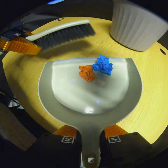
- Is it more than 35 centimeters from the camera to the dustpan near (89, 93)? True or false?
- false
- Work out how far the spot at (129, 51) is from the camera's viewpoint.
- 19.9 centimeters
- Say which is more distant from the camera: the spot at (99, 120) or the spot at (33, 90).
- the spot at (33, 90)
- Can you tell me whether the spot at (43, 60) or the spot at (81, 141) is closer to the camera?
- the spot at (81, 141)
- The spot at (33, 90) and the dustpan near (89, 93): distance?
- 16.5 centimeters
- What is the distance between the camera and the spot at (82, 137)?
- 7.6 centimeters
